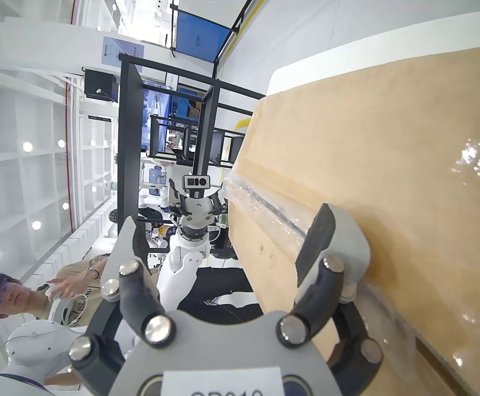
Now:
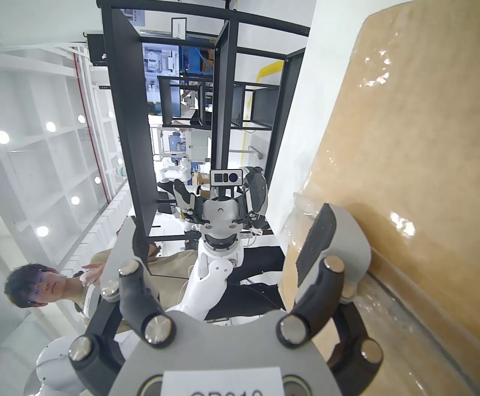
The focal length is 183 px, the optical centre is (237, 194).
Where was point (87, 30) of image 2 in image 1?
[86, 66]
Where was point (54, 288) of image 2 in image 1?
[18, 299]
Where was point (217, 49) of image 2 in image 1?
[203, 102]
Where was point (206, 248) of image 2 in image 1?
[182, 241]
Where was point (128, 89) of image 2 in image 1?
[130, 121]
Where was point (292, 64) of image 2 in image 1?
hidden
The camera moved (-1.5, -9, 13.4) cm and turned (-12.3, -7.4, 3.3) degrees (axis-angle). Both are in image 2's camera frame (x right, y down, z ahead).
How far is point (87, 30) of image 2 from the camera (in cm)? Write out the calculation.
Match in image 1: (86, 66)
Lens distortion: too large to triangulate
Estimated depth ≈ 260.8 cm
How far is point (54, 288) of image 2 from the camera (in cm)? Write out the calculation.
Match in image 1: (18, 299)
Lens distortion: too large to triangulate
Estimated depth ≈ 76.3 cm
